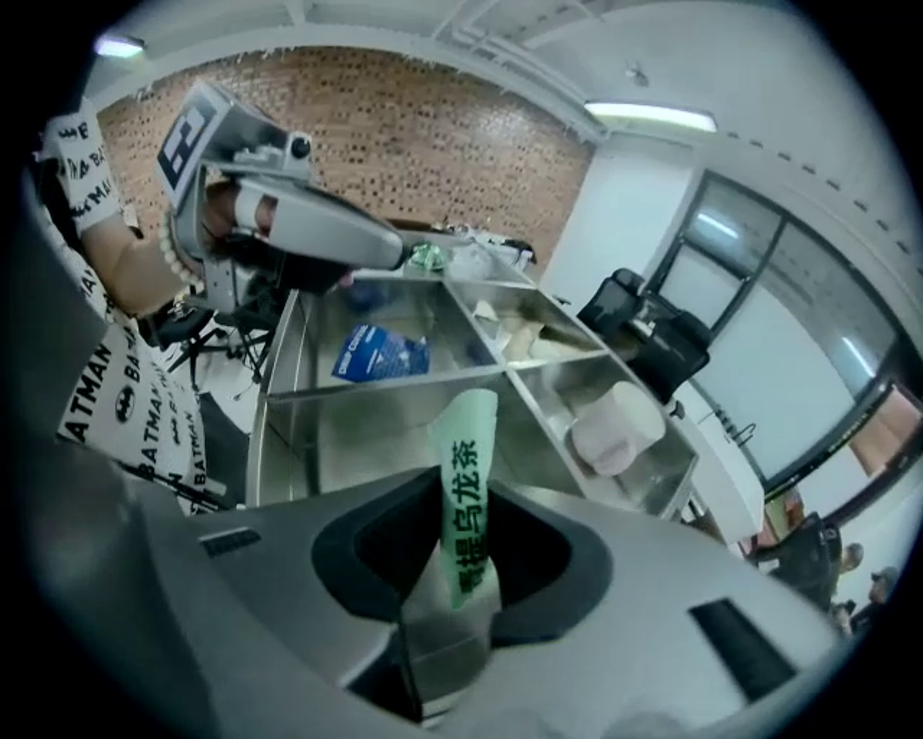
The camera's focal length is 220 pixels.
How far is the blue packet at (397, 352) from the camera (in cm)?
30.1
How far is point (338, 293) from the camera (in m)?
0.291
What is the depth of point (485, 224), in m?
2.302
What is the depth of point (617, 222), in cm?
190.9
